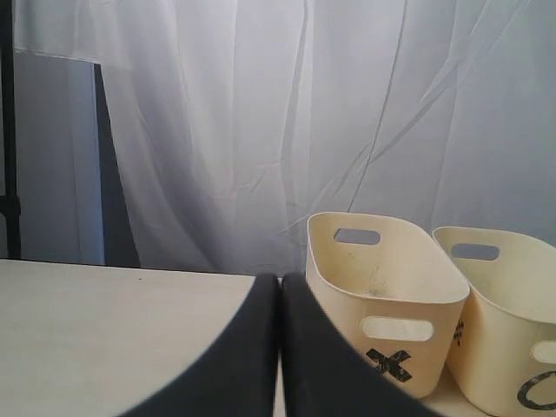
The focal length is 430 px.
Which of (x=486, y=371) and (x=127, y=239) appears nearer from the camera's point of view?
(x=486, y=371)

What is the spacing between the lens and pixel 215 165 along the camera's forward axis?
86.1 cm

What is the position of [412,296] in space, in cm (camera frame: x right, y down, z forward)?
(19.9, 15.8, 63.2)

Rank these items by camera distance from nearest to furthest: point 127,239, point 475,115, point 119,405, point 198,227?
point 119,405 → point 475,115 → point 198,227 → point 127,239

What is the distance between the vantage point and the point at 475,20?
725 millimetres

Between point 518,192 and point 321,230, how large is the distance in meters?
0.43

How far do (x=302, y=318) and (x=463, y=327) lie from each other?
0.49 metres

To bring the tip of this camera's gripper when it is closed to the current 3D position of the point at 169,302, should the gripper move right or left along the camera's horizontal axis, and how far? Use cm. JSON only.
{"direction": "left", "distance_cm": 16.6}

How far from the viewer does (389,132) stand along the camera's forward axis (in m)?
0.80

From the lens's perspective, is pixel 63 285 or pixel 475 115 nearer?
pixel 63 285

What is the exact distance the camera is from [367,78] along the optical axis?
2.510ft

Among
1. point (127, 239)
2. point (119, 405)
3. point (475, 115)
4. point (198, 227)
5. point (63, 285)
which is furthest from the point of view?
point (127, 239)

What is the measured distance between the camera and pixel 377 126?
79.4cm

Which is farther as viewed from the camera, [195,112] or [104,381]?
[195,112]

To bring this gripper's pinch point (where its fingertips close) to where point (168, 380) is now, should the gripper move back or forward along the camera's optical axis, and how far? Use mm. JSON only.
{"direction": "forward", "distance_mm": 392}

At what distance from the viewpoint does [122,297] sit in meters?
0.66

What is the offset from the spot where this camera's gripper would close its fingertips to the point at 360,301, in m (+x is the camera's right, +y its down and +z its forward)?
(0.089, 0.089, 0.342)

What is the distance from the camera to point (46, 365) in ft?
1.69

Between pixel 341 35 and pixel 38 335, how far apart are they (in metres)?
0.65

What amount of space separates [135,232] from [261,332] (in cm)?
101.5

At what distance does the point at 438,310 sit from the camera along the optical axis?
1.499 feet

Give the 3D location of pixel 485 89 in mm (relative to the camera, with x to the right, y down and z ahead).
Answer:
(368, -175, 764)

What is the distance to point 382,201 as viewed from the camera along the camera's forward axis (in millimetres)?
849

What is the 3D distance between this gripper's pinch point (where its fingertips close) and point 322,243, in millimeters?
573

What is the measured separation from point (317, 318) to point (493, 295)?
71.7 centimetres

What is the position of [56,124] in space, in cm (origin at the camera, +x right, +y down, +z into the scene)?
(-49.8, -14.5, 97.3)

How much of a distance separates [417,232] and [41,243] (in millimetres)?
928
